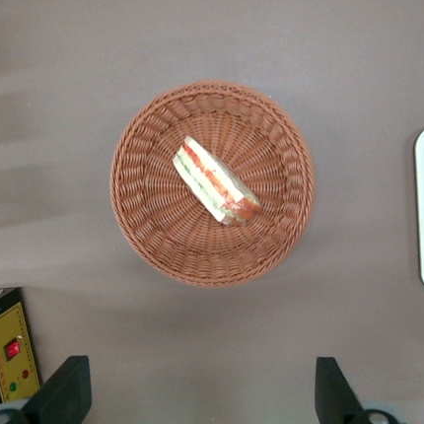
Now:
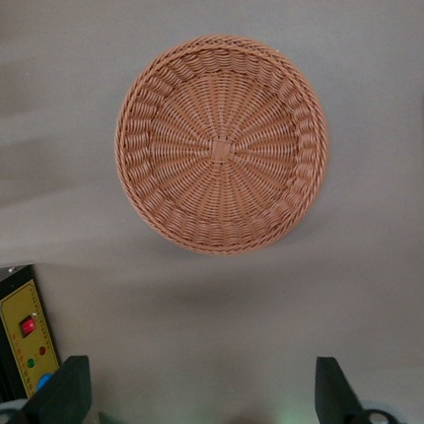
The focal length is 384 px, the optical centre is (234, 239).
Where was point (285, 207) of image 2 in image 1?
[271, 243]
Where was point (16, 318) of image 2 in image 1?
[1, 341]
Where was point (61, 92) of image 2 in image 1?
[61, 123]
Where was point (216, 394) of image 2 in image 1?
[197, 422]
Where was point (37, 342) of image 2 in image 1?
[21, 365]
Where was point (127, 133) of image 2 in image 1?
[123, 166]
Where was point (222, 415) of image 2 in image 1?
out of view
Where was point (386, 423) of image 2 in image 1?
on the gripper
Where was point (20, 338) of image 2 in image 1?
[4, 361]
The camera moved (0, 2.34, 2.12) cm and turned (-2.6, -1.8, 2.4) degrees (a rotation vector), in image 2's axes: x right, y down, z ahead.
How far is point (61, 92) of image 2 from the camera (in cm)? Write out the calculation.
In image 1: (61, 123)
Lens distortion: small
With the camera's turn undone = (61, 123) rotated by (2.6, 1.8, -2.4) degrees = (68, 113)
Shift in y = 113 - 92 = 21 px
Pixels from centre = 113 - 239 = -126 px
Depth = (focal length · move down - pixels from centre · move ahead) / shift = (384 · 2.34 - (-126) · 2.12) / 21 = (898.56 - (-267.12)) / 21 = 1165.68 / 21 = 55.5 cm
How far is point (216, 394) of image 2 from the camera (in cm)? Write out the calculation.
In image 1: (197, 422)
Lens distortion: small
With the camera's turn undone = (197, 422) rotated by (2.6, 1.8, -2.4) degrees = (217, 402)
Shift in y = 402 - 394 = 8 px, too small to triangulate
Depth by eye ≈ 69.3 cm
